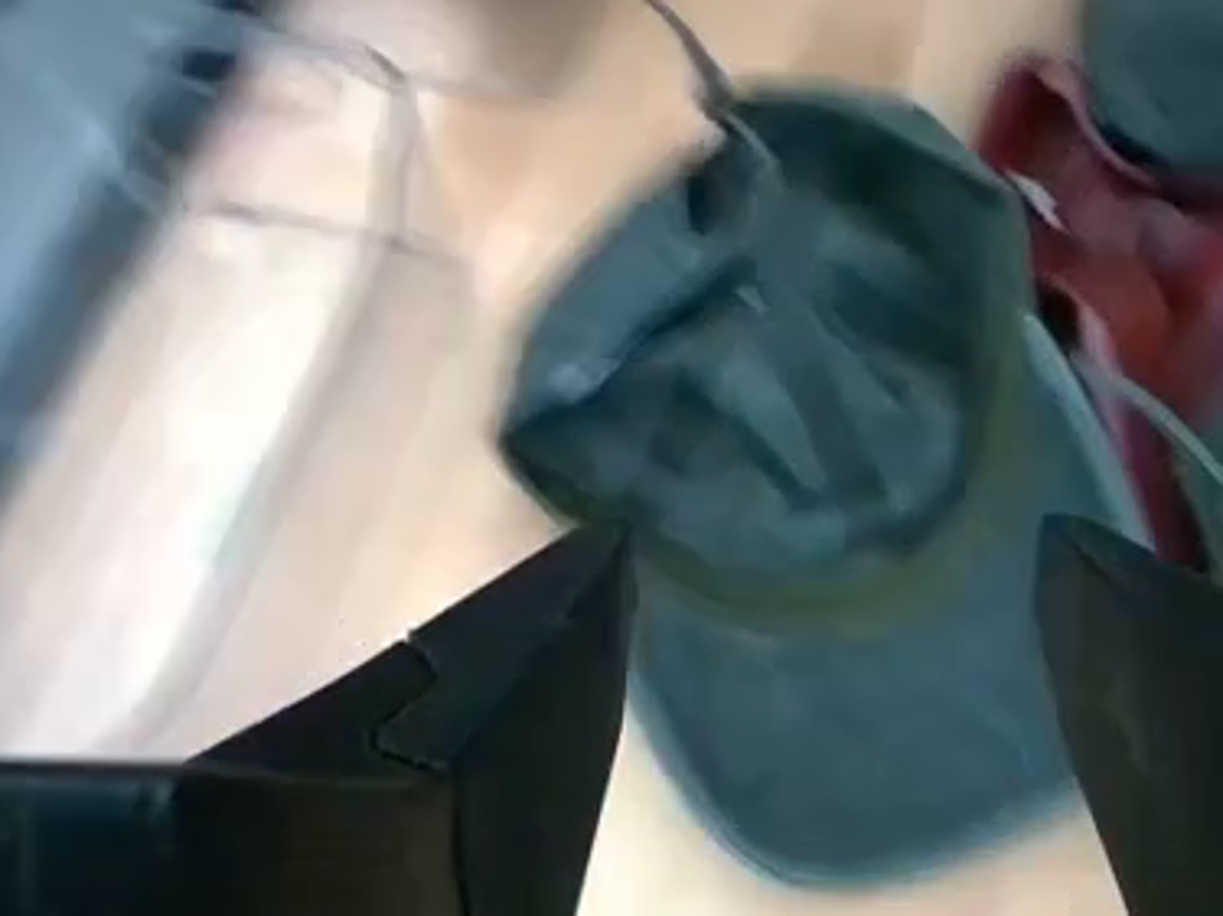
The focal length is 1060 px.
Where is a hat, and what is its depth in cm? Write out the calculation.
Location: (794, 402)
Edges: (678, 167), (1018, 824)
Size in pixels = √((1018 - 678)² + (824 - 167)²) = 740 px
True size ≈ 25.6 cm
Distance from the camera = focal length × true size / size in pixels = 1060 × 25.6 / 740 = 36.7 cm
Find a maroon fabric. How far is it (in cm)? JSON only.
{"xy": [1172, 272], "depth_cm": 35.9}
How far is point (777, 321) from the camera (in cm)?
35.4
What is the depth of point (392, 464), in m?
0.390
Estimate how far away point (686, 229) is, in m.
0.388
